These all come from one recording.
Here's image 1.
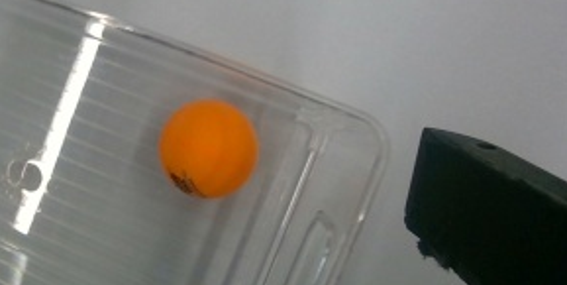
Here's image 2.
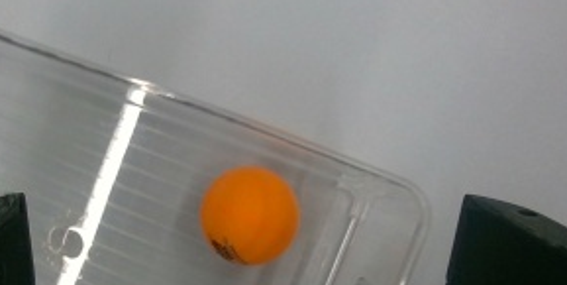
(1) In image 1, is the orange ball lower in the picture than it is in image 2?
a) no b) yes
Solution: a)
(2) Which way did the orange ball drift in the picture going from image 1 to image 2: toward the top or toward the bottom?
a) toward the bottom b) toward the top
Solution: a)
